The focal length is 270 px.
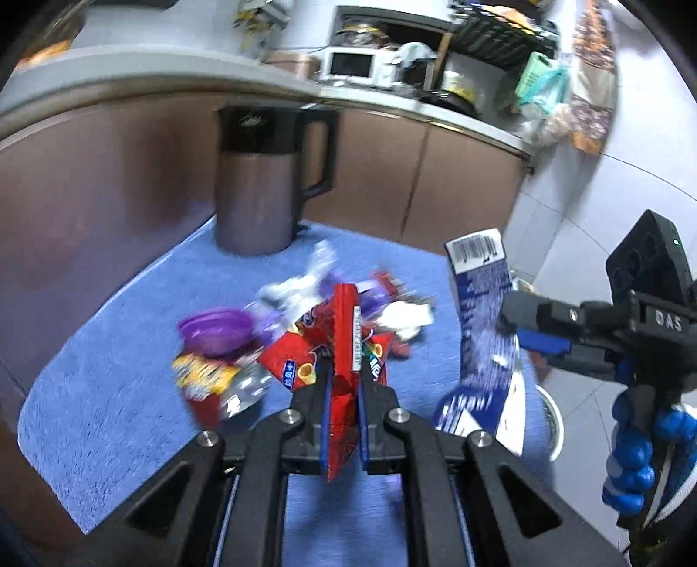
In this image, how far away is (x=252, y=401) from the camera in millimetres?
197

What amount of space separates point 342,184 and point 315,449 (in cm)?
112.4

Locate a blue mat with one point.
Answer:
[109, 393]

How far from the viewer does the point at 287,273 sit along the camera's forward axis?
0.387m

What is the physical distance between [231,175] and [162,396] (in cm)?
30.7

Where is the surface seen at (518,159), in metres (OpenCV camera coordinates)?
(0.716, -0.547, 0.827)

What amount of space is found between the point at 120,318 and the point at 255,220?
247 mm

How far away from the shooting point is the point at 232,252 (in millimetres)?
406

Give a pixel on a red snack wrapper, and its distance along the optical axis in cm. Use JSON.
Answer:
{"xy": [344, 340], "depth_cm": 10.7}

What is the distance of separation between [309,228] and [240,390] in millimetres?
378

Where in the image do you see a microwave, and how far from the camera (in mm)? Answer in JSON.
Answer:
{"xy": [353, 66], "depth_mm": 1117}

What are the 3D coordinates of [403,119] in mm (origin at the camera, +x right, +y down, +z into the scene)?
(228, -673, 861)

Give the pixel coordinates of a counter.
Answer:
(392, 94)

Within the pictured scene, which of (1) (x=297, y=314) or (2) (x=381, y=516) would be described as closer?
(2) (x=381, y=516)

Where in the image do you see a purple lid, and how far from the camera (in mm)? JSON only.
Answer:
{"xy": [216, 334], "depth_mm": 219}

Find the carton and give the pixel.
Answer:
(484, 323)

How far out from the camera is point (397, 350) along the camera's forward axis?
0.285 metres

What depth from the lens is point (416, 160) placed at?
950 millimetres

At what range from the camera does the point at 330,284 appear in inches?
12.98

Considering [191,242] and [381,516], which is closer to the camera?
[381,516]

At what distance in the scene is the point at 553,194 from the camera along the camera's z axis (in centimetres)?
71.8

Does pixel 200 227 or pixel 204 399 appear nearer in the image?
pixel 204 399

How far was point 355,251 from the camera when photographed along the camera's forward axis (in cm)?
47.0
